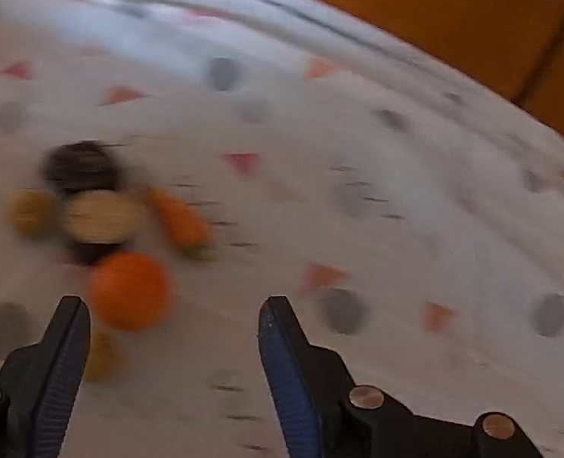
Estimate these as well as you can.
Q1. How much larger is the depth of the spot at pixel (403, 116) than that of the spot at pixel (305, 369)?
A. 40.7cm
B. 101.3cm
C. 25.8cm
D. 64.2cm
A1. C

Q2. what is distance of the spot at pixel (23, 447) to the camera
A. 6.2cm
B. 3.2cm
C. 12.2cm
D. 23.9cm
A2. A

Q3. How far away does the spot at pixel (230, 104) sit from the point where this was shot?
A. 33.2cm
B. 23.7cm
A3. A

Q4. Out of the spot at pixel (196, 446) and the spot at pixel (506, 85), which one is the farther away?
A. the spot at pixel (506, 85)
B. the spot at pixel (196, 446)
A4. A

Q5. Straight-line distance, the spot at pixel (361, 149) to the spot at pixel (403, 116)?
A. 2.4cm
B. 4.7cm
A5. B

